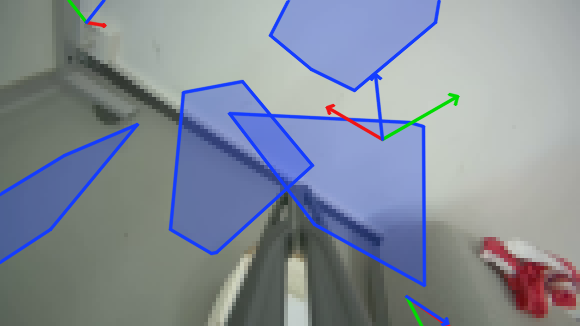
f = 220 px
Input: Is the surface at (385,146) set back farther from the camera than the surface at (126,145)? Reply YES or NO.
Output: YES
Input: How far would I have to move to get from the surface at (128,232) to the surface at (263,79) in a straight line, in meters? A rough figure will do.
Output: 0.48 m
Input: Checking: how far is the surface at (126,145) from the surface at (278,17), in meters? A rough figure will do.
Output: 0.49 m
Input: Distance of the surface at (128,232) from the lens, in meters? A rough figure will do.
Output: 0.45 m
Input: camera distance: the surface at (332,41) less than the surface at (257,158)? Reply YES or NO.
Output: YES
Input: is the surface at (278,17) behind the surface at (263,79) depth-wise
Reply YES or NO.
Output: NO
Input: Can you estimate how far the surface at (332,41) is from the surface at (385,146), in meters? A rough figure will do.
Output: 0.32 m
